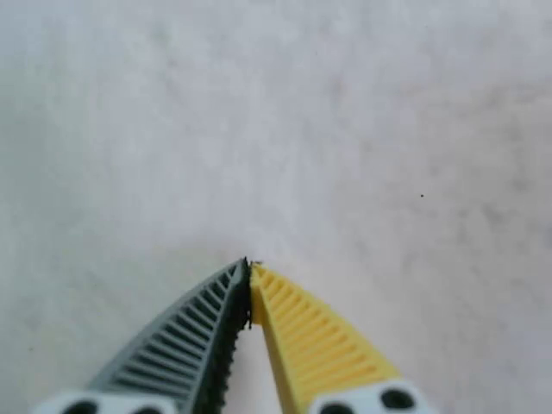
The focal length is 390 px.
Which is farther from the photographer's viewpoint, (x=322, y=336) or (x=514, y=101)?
(x=514, y=101)

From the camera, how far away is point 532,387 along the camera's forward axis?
13.2 cm

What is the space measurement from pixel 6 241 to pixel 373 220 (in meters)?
0.139

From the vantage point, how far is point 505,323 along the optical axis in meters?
0.136

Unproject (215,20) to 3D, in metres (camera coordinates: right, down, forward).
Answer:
(-0.025, -0.077, 0.160)

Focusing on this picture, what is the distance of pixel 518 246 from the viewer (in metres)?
0.140

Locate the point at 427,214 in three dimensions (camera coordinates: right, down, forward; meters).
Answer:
(0.055, 0.002, 0.143)

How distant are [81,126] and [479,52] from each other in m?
0.159

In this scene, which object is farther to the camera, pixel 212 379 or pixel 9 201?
pixel 9 201

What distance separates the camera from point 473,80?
0.491 feet

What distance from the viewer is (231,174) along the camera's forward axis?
0.149 meters

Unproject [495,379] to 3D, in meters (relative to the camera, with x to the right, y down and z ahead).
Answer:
(0.075, 0.058, 0.133)

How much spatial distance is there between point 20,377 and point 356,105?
160 mm

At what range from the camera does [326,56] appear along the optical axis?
0.507 feet

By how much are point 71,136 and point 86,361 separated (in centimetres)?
8.6

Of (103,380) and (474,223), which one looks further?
(474,223)

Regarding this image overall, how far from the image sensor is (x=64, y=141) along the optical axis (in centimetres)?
15.4

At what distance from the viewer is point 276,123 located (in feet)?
0.496

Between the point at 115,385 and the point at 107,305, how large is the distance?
6.8 cm

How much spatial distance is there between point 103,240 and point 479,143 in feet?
0.477

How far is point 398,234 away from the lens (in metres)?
0.143
